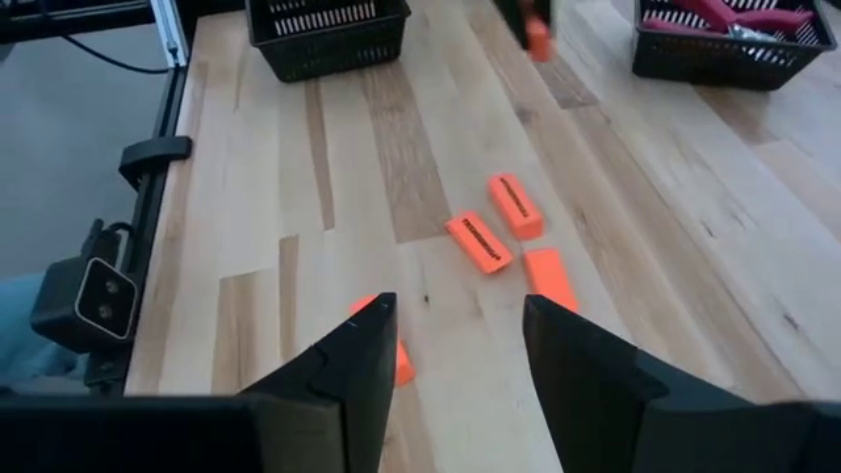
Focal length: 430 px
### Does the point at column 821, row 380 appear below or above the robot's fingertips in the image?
Below

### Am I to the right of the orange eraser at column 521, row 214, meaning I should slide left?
No

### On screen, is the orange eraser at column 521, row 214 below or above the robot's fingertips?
Above

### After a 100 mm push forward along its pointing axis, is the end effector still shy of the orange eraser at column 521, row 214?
Yes

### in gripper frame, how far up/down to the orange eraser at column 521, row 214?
Down: 38 mm

